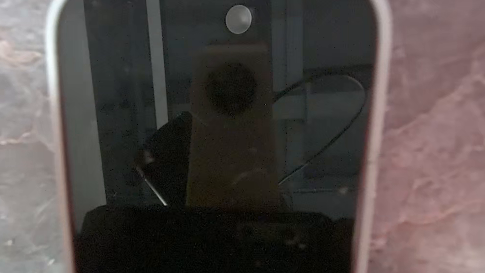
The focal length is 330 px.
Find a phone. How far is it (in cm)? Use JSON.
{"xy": [199, 263], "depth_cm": 8.7}
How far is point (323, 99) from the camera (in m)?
0.077
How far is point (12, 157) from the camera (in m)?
0.091
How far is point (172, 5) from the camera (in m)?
0.076
